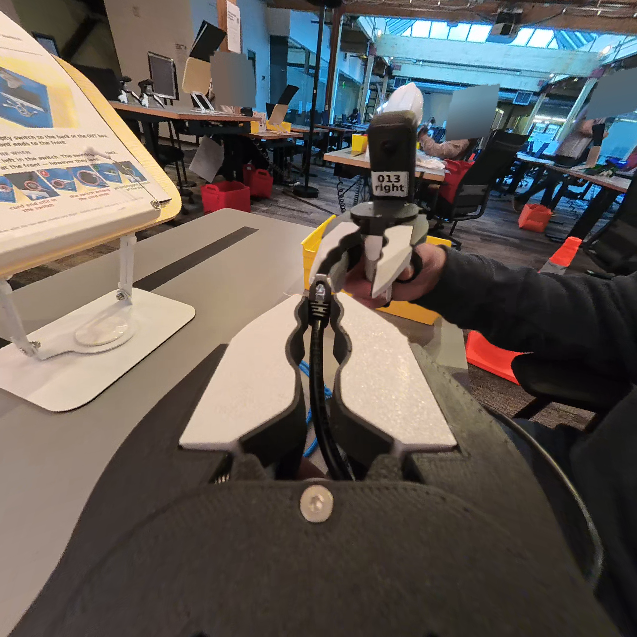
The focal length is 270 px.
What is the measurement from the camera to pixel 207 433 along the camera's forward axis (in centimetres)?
6.5

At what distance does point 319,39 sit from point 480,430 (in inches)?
171.50

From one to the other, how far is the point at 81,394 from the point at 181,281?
0.27 meters

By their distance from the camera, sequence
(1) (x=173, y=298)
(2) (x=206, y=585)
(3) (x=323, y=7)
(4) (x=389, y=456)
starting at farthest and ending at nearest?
(3) (x=323, y=7)
(1) (x=173, y=298)
(4) (x=389, y=456)
(2) (x=206, y=585)

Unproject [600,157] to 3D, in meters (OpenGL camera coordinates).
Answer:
(4.438, 2.528, -4.204)

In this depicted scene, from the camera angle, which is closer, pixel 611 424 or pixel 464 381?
pixel 611 424

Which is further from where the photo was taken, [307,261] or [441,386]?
[307,261]

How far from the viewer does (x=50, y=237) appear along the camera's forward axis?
25.5 cm

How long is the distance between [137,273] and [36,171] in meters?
0.28

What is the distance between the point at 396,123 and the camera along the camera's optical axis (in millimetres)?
240

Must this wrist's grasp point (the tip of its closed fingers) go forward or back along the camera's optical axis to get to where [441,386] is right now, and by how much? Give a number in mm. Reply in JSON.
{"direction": "back", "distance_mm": 66}

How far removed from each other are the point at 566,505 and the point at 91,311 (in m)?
0.67

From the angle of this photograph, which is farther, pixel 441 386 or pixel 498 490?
pixel 441 386

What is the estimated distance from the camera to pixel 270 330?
0.10m

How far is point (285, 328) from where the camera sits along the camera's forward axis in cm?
10.1

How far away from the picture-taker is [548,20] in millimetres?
4714

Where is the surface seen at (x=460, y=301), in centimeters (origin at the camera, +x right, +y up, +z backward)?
(17.6, 2.1, -32.9)

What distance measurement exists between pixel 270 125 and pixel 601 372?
406.9cm

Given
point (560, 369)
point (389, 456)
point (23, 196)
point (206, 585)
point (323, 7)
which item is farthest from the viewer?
point (323, 7)

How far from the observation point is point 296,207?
3.37 m

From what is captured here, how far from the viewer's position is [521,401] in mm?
1299

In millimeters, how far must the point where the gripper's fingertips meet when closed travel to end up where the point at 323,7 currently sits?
4226

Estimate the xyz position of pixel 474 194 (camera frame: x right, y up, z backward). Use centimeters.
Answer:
(134.4, 106.9, -230.6)

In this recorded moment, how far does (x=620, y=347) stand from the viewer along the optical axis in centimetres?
30.6

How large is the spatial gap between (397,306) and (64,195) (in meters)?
0.49

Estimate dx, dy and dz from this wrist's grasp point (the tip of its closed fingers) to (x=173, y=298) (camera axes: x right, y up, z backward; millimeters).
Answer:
(-266, 27, -346)

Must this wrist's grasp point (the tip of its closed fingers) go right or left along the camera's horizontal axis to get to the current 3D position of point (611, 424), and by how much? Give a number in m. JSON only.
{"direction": "right", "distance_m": 0.297}
